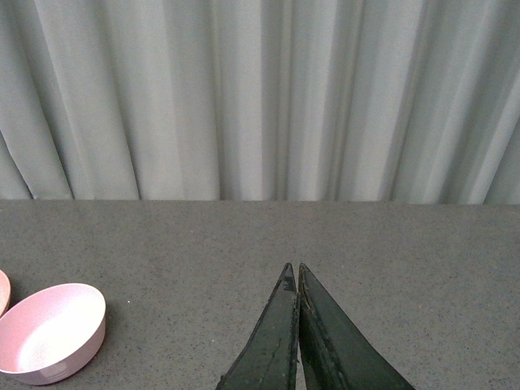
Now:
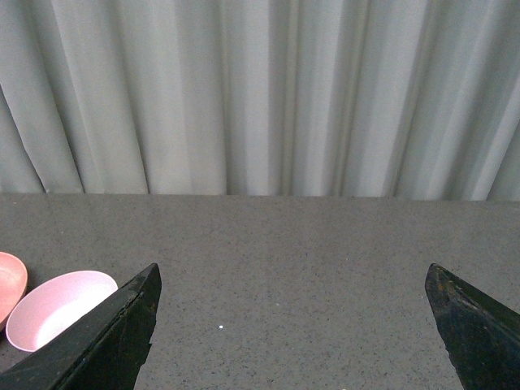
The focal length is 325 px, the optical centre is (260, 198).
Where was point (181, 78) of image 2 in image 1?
[171, 81]
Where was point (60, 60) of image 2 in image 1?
[45, 63]
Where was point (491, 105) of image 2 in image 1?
[488, 107]
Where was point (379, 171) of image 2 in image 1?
[374, 174]
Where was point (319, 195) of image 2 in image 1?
[314, 199]
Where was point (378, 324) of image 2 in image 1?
[375, 336]
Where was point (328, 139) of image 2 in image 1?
[323, 142]
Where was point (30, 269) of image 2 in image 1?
[14, 281]
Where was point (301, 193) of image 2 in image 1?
[296, 198]
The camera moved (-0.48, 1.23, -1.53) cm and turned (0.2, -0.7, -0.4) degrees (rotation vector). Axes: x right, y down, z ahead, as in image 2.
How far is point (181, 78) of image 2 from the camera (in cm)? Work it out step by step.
In image 1: (171, 81)
Lens distortion: small
Without the rotation = (171, 81) rotated by (-0.2, 0.7, 0.4) degrees = (176, 82)
Shift in x = 176 - 181 = -5 px, too small to triangulate
Depth ~ 58.0 cm
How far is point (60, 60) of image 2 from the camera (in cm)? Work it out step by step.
In image 1: (45, 63)
Lens distortion: small
Without the rotation = (45, 63) rotated by (-0.2, 0.7, 0.4) degrees = (52, 64)
Shift in x = 52 - 60 = -8 px, too small to triangulate
Depth ~ 58.1 cm
